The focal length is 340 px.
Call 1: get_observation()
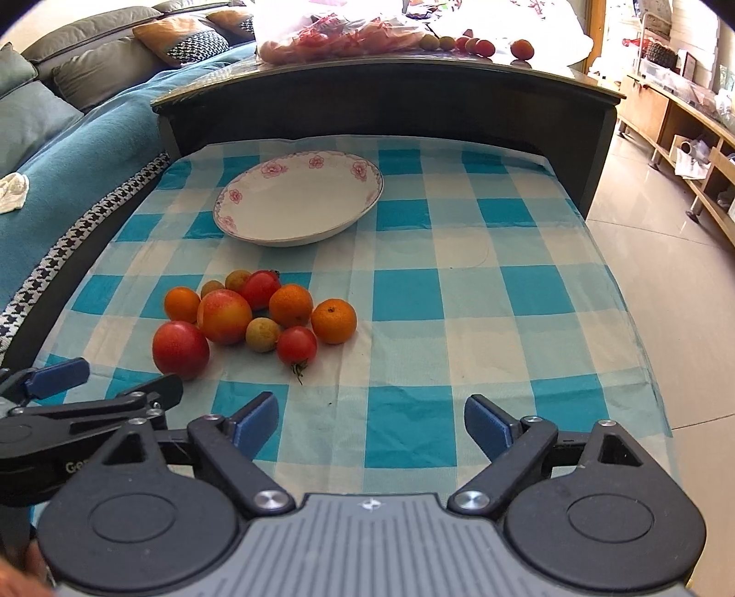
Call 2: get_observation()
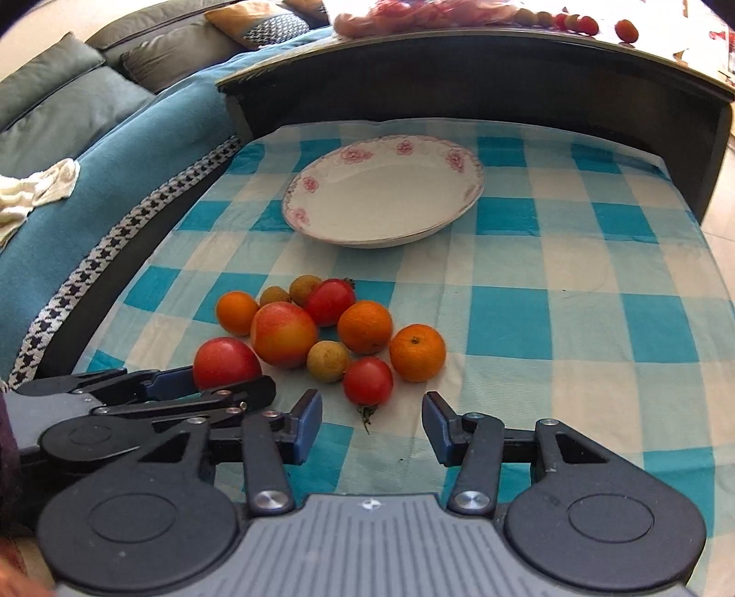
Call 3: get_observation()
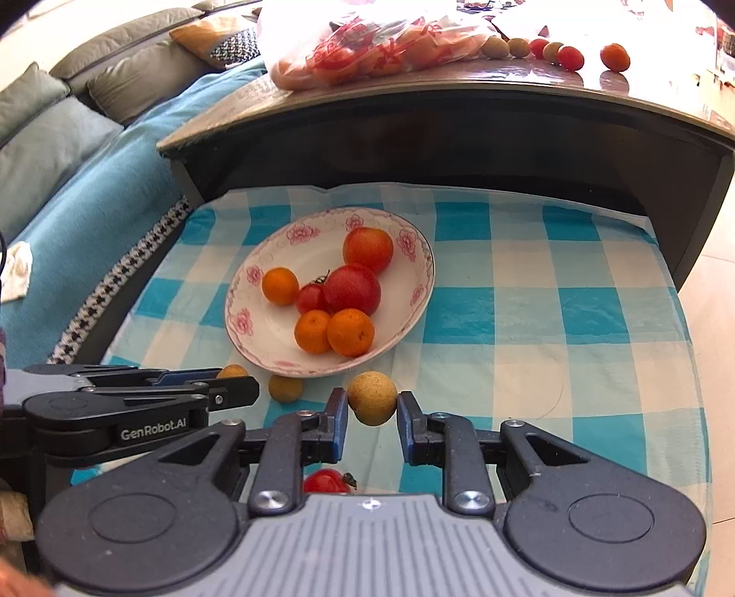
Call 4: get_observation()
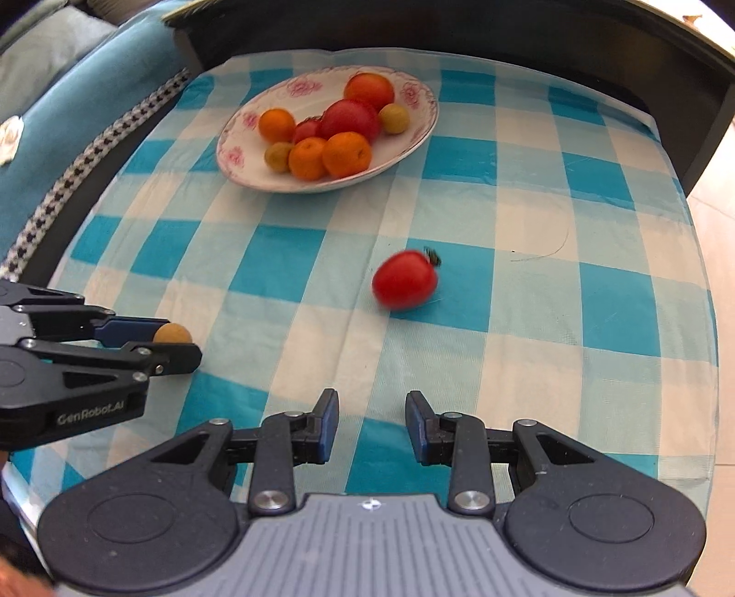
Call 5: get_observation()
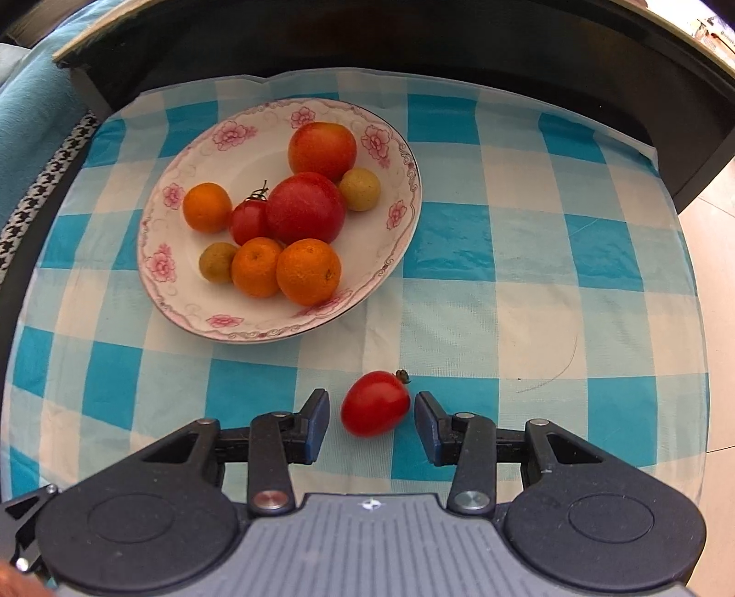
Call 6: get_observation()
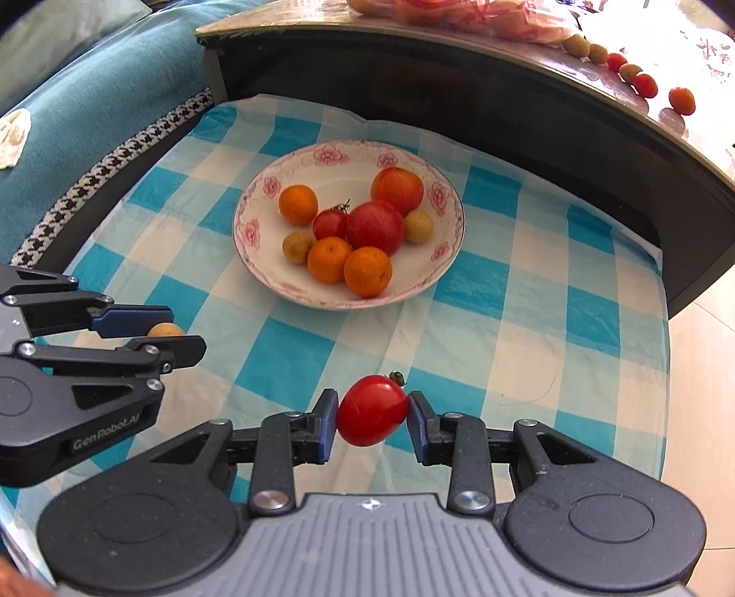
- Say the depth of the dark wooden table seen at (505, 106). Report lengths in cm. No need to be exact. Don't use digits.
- twenty-four centimetres
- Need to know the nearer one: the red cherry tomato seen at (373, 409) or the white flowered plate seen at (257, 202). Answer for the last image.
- the red cherry tomato
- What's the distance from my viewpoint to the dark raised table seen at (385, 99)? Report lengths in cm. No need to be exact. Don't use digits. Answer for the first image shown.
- thirty-seven centimetres
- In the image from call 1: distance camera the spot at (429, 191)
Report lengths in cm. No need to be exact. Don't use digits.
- thirty-eight centimetres
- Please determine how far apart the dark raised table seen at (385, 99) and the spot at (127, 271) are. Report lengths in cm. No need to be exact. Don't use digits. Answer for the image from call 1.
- thirty-seven centimetres
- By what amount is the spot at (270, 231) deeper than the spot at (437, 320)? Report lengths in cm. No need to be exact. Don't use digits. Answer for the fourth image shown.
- five centimetres
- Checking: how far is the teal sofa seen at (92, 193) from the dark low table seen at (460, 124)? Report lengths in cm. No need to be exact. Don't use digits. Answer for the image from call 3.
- forty-four centimetres
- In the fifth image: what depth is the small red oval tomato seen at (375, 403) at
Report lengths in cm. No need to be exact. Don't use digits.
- fourteen centimetres
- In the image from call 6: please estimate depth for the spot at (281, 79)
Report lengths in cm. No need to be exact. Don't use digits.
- thirty centimetres
